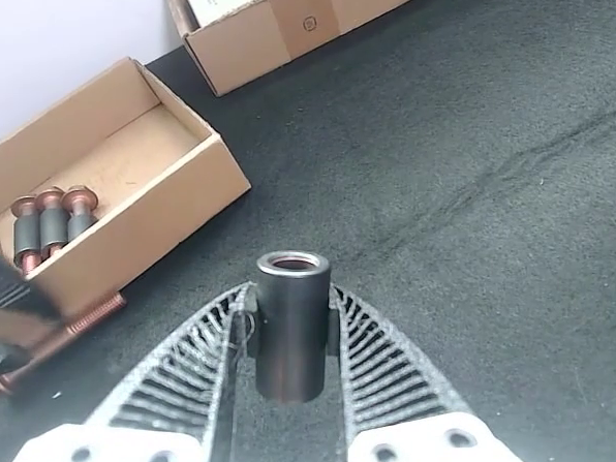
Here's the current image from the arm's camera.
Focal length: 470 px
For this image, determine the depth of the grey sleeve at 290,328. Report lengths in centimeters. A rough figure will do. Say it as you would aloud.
Twelve centimetres.
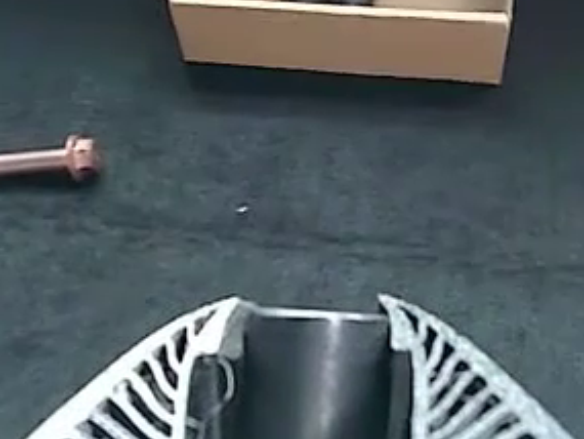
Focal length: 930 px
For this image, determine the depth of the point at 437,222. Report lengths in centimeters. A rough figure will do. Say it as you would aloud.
Forty centimetres.
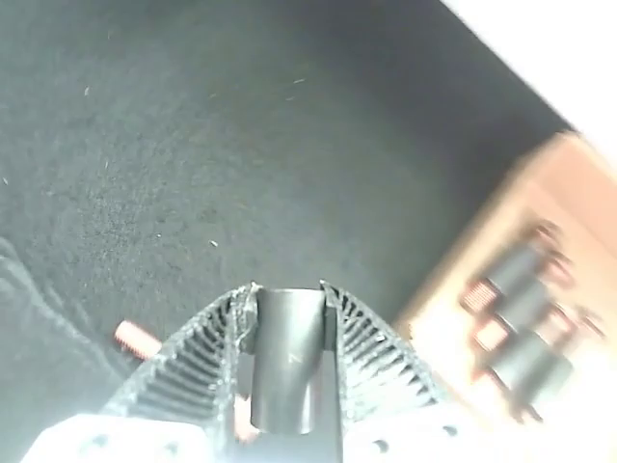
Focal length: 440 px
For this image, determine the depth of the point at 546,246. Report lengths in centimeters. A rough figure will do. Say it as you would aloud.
Twenty-five centimetres.
